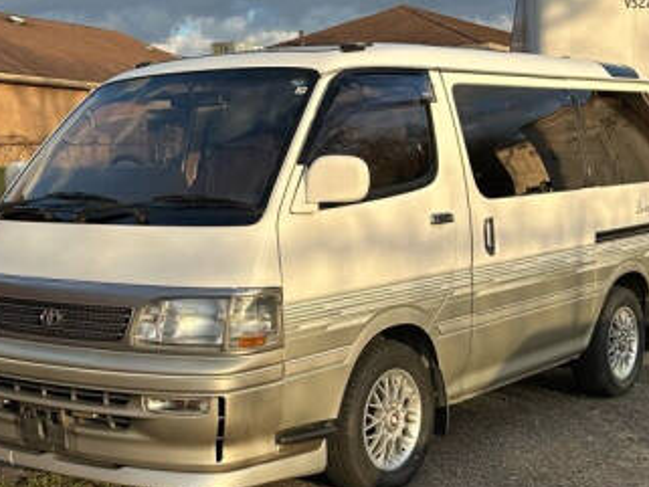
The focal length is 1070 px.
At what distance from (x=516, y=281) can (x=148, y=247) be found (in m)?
2.17

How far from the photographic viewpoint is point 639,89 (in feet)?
23.8

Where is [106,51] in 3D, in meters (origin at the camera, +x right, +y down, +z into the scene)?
(-8.01, -7.05, 39.37)

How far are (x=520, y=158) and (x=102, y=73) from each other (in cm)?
3138

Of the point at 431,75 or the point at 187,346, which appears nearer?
the point at 187,346

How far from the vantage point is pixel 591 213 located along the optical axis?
20.9 ft

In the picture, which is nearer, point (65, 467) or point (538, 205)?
point (65, 467)

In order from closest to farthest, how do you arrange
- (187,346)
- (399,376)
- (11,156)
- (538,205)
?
(187,346)
(399,376)
(538,205)
(11,156)

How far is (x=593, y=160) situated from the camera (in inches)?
256

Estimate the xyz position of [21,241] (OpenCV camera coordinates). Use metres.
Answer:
(-1.34, -0.01, 4.74)

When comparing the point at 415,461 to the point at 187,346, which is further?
the point at 415,461

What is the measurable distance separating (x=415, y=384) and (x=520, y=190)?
1353 millimetres

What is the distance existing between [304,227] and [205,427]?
0.92m

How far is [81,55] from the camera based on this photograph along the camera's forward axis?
36.9 meters

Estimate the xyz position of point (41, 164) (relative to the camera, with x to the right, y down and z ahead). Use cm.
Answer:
(-139, -39, 526)

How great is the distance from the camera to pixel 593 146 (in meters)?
6.54

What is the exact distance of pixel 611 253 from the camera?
21.5 ft

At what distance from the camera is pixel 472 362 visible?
539 cm

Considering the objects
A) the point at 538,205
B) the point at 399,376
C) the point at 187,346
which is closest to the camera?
the point at 187,346

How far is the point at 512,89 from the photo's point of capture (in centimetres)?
587

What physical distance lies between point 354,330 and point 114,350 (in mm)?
1022

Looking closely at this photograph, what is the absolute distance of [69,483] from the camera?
5.13 m

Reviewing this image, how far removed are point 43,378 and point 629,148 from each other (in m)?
4.25
